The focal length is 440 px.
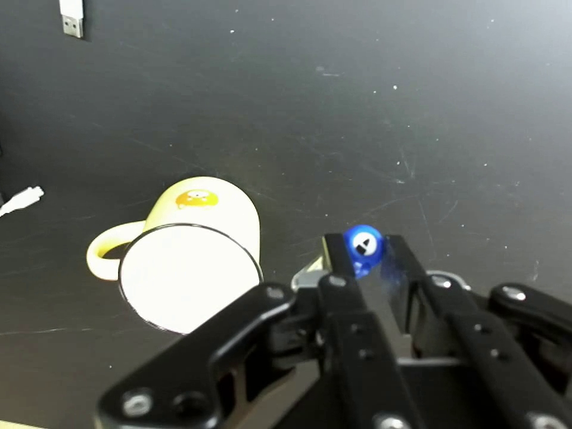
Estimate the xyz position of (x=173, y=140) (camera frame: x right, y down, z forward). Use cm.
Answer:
(-8.6, -5.6, 33.4)

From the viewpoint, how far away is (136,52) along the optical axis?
302mm

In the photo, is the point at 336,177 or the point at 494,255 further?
the point at 494,255

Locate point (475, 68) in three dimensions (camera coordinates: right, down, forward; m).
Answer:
(0.135, -0.104, 0.312)

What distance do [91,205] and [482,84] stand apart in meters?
0.32

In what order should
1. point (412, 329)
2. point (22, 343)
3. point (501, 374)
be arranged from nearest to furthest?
point (501, 374) → point (412, 329) → point (22, 343)

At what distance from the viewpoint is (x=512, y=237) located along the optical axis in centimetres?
38.5

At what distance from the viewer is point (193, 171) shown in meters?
0.35

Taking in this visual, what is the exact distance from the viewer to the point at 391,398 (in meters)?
0.07

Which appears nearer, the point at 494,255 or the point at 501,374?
the point at 501,374

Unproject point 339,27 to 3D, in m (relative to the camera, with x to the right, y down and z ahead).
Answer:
(0.036, -0.127, 0.296)

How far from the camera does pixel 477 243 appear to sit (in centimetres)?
38.7

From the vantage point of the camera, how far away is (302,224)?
374 millimetres

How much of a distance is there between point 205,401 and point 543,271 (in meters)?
0.41

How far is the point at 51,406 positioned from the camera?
48.6 centimetres

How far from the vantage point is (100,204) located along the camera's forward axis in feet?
1.18

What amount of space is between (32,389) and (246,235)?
350 millimetres

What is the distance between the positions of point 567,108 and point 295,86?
20.5 cm

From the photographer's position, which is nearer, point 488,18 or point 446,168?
point 488,18

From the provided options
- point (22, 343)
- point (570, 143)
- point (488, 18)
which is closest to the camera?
point (488, 18)

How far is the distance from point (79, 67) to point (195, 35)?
8.5 cm

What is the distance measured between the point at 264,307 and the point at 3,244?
356 millimetres

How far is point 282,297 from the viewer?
118 millimetres
